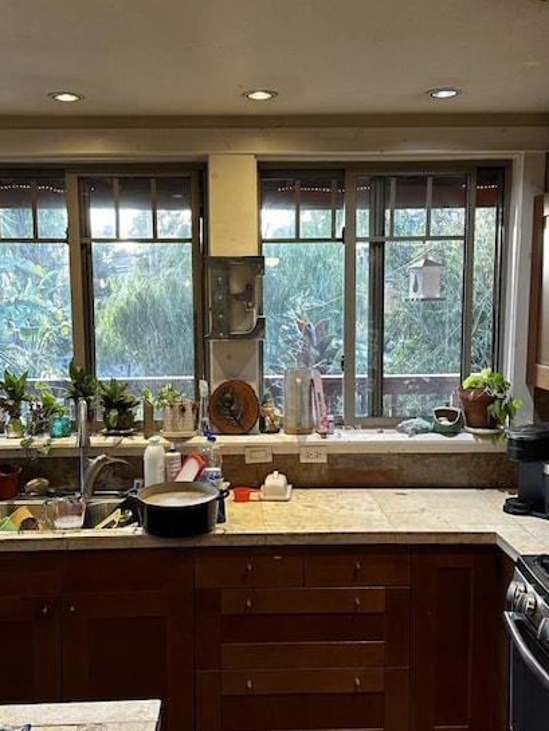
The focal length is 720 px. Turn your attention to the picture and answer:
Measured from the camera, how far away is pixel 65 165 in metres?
3.24

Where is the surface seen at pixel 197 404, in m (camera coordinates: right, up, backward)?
(-0.35, -0.18, -3.25)

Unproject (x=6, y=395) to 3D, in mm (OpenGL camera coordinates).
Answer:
(-1200, -133, -3225)

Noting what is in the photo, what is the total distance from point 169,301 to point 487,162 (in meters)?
1.58

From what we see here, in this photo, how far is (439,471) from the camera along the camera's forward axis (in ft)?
10.4

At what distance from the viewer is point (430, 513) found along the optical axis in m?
2.76

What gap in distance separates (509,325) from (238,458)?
1.33 metres

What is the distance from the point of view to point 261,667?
258 cm

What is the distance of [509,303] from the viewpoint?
10.5ft

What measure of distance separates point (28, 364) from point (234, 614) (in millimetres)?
1562

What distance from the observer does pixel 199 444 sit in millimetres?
3068

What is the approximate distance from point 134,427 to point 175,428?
0.20 metres

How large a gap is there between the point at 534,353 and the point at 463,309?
41 centimetres

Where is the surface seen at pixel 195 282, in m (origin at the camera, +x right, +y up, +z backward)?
(-0.37, 0.38, -3.34)

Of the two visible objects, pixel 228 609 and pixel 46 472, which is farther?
pixel 46 472

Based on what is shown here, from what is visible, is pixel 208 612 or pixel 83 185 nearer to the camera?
pixel 208 612

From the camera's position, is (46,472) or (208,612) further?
(46,472)

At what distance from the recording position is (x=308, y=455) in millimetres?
3149

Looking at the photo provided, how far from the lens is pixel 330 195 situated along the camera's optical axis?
331 centimetres

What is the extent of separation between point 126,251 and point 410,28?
1715mm

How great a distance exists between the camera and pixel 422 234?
332cm
